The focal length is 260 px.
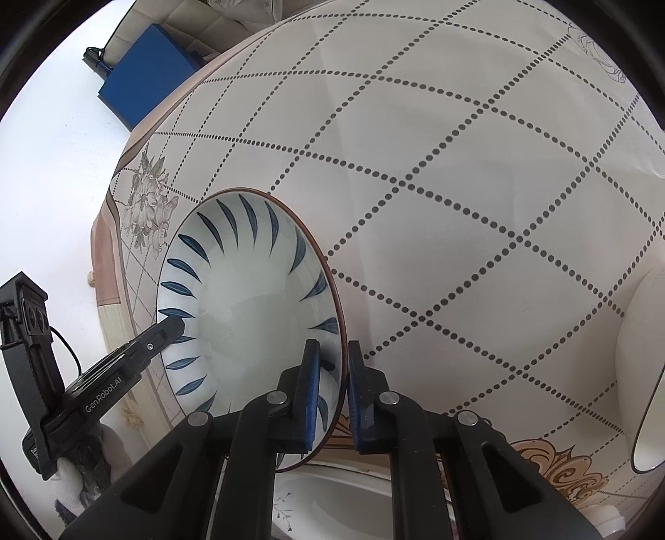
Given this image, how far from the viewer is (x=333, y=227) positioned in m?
0.137

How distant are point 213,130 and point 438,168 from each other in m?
0.179

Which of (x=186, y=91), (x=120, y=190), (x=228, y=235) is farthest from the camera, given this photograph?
(x=120, y=190)

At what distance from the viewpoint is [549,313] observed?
0.091 m

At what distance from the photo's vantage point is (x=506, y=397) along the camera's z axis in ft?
0.346

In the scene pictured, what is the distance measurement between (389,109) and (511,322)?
125 millimetres

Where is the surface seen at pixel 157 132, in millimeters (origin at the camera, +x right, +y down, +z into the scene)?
(-212, -184, 220)

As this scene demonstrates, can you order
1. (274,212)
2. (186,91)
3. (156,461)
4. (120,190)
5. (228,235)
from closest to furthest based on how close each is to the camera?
(156,461) < (274,212) < (228,235) < (186,91) < (120,190)

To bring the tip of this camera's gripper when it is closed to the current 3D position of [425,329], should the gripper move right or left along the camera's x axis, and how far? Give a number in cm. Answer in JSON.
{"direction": "right", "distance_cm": 4.7}

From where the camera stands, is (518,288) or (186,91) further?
(186,91)

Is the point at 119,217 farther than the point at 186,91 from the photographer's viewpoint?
Yes

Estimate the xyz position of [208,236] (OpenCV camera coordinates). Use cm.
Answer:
(-8.6, -3.3, 16.5)

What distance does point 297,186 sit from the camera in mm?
143

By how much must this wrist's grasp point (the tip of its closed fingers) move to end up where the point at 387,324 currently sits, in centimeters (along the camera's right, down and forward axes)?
(2.9, -1.4, 0.3)

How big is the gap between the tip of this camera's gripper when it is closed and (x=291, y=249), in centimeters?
6.0

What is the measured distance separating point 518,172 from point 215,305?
21.2 centimetres

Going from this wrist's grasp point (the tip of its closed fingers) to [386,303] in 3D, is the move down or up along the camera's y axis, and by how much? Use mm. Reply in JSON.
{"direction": "up", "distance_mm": 25}

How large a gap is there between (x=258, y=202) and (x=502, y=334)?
146 millimetres

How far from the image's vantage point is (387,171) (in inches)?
4.65

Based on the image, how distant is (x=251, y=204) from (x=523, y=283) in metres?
0.150

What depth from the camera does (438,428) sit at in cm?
6.5

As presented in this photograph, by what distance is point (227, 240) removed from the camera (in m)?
0.162

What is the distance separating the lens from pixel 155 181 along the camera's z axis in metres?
0.229

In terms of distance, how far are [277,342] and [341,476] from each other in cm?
9.3

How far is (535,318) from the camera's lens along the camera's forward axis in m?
0.095

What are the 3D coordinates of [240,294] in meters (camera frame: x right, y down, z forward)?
(-0.062, 0.008, 0.169)

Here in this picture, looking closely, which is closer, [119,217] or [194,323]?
[194,323]
